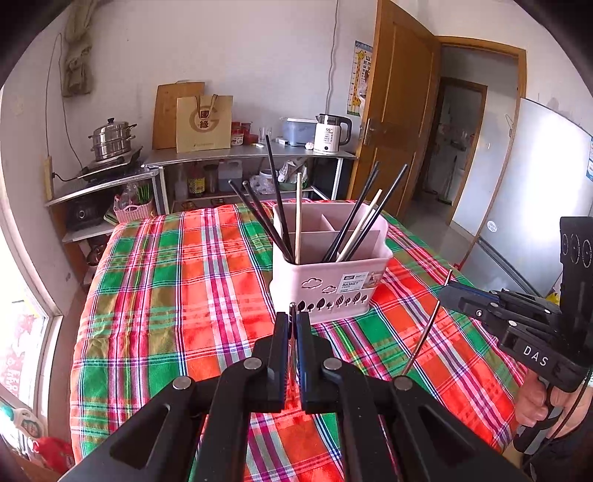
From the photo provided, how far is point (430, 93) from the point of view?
3.902 ft

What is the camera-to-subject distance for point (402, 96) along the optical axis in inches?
43.96

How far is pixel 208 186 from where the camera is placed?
4.462 ft

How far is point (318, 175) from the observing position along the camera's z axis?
5.184 feet

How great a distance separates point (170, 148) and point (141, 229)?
3.357 ft

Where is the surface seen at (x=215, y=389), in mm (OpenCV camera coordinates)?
(-28, 46, 68)

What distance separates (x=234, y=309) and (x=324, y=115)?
1.19 meters

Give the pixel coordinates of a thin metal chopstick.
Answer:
[293, 308]

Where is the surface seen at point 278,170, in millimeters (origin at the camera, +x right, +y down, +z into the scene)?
(-111, -635, 1539)

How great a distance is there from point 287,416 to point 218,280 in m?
0.23

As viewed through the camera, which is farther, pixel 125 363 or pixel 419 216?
pixel 419 216

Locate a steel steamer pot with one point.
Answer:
(111, 139)

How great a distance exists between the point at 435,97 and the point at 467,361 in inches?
78.28

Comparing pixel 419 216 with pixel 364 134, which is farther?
pixel 419 216

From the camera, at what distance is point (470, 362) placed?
0.26m

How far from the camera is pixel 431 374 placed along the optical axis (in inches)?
9.84

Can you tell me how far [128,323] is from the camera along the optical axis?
258mm

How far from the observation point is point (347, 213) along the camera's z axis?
32.6cm

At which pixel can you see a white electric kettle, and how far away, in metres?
(331, 134), 1.118 metres

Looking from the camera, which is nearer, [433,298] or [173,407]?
[173,407]
